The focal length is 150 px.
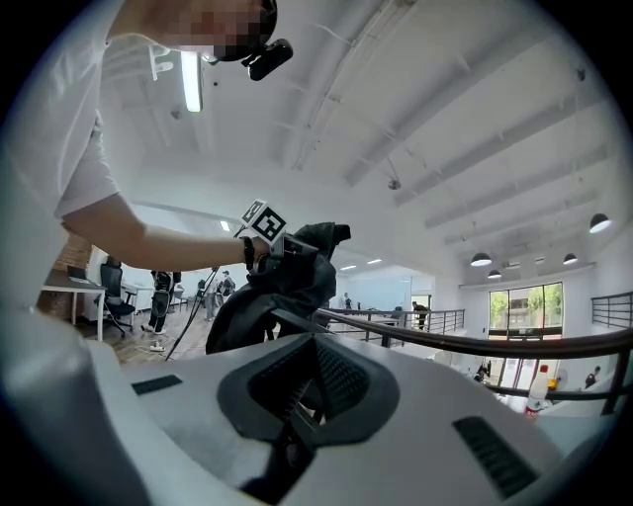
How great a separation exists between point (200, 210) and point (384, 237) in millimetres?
3496

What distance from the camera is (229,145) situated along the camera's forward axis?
78.25 inches

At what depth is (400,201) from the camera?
3.311 metres

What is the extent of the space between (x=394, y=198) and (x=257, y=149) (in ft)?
10.443

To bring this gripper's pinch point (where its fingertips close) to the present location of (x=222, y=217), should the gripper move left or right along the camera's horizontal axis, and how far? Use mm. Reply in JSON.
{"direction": "left", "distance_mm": 1395}

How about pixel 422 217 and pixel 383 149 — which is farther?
pixel 422 217

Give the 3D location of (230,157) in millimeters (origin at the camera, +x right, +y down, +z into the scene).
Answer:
(-1472, -1696, 2093)

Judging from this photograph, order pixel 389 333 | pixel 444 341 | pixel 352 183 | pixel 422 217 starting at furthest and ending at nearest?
1. pixel 422 217
2. pixel 352 183
3. pixel 389 333
4. pixel 444 341

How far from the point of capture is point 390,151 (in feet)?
6.355

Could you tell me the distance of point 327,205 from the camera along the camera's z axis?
2.685 metres

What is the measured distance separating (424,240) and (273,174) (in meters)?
4.344

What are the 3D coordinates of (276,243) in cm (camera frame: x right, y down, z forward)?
(-9.0, -2.8, 32.7)

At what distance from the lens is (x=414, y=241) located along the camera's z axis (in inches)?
143.37

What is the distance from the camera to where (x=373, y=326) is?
3.387ft

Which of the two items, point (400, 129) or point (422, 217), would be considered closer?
point (400, 129)

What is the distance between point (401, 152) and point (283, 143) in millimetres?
2019

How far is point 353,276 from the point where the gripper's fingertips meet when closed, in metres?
6.468

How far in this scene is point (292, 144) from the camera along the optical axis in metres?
1.990

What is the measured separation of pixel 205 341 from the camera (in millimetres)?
2119

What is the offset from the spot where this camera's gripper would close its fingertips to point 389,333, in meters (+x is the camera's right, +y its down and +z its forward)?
(0.501, 0.476, 0.785)

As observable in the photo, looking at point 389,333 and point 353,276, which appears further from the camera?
point 353,276

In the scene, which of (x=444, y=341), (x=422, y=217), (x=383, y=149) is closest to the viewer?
(x=444, y=341)

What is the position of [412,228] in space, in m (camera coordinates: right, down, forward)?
(2.686, -0.758, 3.711)

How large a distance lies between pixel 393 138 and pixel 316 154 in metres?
1.275

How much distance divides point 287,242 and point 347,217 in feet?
8.730

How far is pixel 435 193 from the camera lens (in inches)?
109.91

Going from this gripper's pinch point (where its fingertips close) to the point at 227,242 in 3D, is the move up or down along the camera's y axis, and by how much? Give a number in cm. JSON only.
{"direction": "up", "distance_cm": 8.1}
